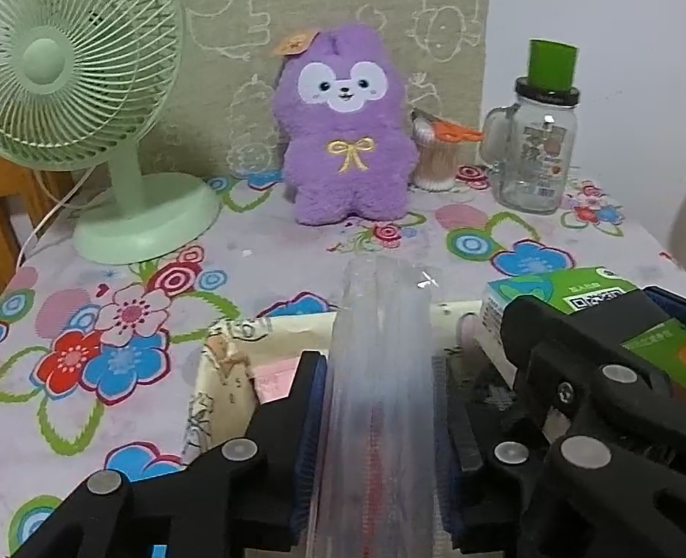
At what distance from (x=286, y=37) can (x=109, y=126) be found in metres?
0.254

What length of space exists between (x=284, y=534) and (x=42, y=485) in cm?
25.4

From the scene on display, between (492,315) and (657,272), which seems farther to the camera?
(657,272)

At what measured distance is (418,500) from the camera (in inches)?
3.10

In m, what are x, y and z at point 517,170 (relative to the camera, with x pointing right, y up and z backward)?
(0.186, 0.115, -0.446)

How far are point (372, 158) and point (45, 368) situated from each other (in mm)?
353

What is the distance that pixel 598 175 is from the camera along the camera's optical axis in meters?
0.608

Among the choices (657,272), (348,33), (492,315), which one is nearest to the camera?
(492,315)

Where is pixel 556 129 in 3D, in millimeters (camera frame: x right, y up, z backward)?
(220, 153, -410)

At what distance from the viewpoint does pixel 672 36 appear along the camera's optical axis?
0.467 meters

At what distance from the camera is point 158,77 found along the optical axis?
308 millimetres

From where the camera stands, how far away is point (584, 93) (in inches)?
20.78

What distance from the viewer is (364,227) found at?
0.452m

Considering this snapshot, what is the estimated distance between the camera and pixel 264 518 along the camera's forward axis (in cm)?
6.9

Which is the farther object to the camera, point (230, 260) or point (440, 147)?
point (440, 147)

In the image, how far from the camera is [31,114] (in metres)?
0.272

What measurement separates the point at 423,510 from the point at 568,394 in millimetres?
38

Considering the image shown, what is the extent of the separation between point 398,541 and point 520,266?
1.174ft

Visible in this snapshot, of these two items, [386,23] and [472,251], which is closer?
[472,251]

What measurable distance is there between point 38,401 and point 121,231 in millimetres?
201

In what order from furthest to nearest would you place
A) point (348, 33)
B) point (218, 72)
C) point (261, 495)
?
point (218, 72)
point (348, 33)
point (261, 495)

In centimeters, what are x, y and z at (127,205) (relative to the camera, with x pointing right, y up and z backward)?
(-23.1, 7.5, -43.7)

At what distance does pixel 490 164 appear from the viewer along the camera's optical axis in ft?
1.641
